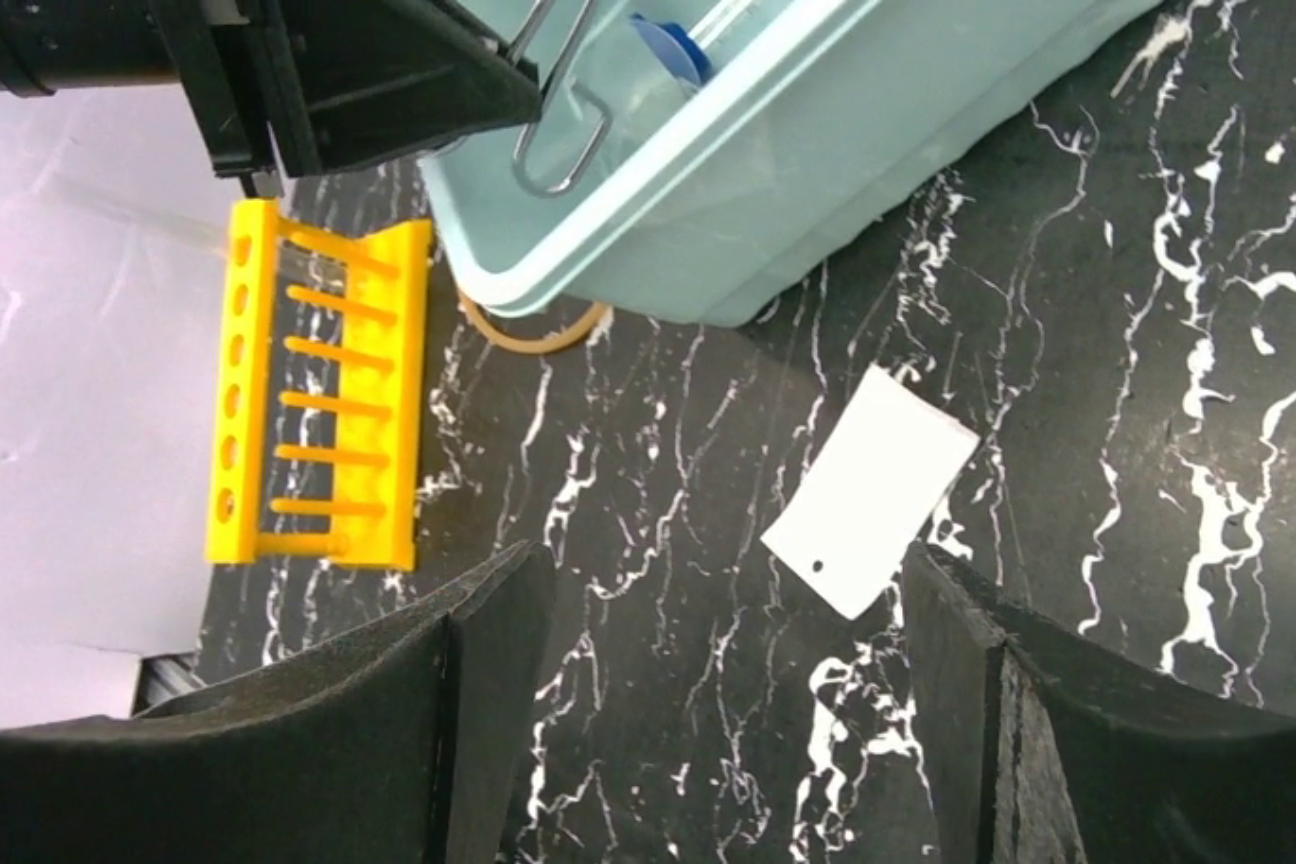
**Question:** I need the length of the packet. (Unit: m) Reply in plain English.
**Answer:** It's 0.096 m long.

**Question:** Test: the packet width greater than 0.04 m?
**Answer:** yep

